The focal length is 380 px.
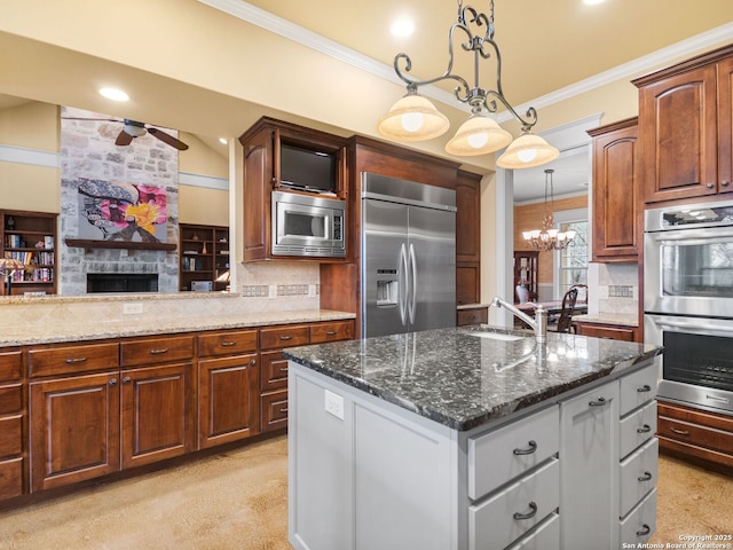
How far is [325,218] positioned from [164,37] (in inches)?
63.8

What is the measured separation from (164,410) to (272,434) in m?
0.92

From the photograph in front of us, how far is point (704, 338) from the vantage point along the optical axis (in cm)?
237

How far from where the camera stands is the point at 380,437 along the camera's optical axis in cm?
119

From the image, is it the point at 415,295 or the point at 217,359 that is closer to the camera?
the point at 217,359

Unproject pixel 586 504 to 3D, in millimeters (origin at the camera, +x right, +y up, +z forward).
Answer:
(792, -825, 1366)

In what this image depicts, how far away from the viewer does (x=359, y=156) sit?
3352mm

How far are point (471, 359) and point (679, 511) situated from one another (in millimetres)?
1615

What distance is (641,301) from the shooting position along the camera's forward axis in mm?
2646

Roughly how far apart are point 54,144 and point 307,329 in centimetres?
682

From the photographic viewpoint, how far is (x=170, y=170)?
768 centimetres

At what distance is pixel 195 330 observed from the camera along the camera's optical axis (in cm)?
254

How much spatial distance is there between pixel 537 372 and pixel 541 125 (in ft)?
11.5

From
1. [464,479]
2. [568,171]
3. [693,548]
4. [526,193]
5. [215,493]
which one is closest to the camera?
[464,479]

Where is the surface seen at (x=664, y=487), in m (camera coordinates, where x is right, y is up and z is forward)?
(1.79, -1.27, 2.28)

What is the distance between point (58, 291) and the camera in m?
6.73

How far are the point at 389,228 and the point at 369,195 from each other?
0.36 m

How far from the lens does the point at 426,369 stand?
141 cm

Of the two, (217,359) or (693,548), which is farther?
(217,359)

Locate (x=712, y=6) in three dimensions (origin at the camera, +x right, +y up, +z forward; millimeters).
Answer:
(2334, 1809, 2562)

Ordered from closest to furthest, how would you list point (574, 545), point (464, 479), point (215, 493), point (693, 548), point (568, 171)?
point (464, 479) < point (574, 545) < point (693, 548) < point (215, 493) < point (568, 171)

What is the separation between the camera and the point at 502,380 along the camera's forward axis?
125cm

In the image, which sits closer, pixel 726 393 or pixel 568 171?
pixel 726 393
